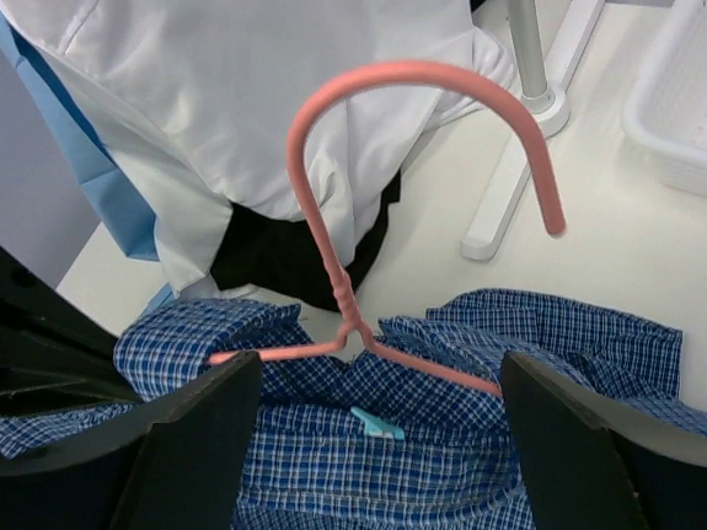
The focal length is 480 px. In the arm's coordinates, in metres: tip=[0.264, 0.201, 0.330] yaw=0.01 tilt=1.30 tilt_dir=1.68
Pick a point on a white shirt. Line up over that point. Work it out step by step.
White shirt: at (191, 89)
Where the gripper would land: (439, 407)
Offset right in the image ≈ -0.187 m
Offset up in the image ≈ 0.266 m
Image right, in the arm's axes = (cos(yaw), sin(yaw)) = (cos(0.01), sin(0.01)) = (1.000, 0.010)
Image up, in the arm's axes = (-sin(yaw), cos(yaw)) = (-0.010, 1.000)
Move = offset right · image right + offset up · image up = -0.187 · (1.000, 0.010) + 0.266 · (-0.010, 1.000) = (-0.190, 0.264) m
Target = tip + move = (0.264, 0.201) + (-0.190, 0.264) = (0.074, 0.465) m
Length of the move = √((-0.190)² + 0.264²) = 0.325 m
Already lined up (within 0.02 m)? 0.325 ≥ 0.02, so no
